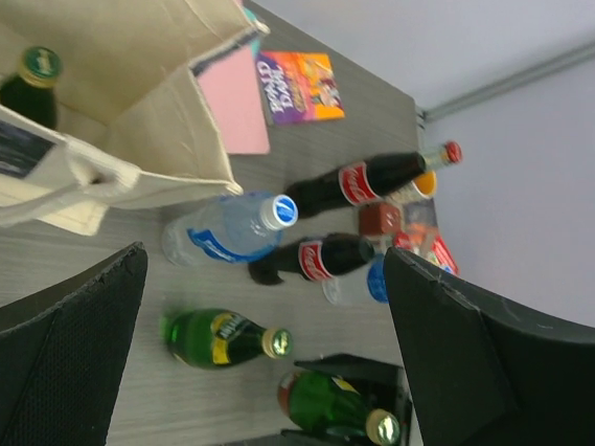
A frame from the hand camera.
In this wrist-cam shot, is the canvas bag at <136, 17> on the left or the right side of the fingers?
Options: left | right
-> left
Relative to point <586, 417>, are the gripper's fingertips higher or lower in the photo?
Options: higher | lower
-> higher
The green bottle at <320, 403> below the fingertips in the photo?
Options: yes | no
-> yes
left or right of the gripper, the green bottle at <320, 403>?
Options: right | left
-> right
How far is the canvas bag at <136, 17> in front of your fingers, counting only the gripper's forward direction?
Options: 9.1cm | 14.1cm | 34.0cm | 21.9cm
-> 21.9cm
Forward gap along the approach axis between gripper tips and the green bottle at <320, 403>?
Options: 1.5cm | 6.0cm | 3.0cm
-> 3.0cm
